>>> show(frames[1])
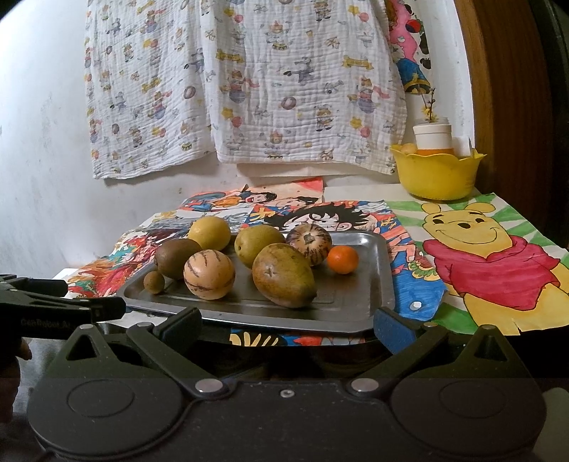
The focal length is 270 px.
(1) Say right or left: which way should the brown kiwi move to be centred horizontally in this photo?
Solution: Right
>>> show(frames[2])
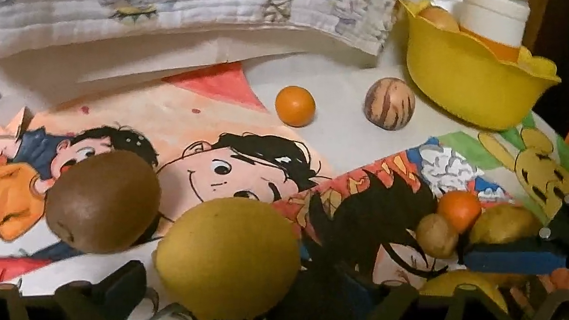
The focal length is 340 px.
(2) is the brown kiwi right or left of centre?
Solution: Left
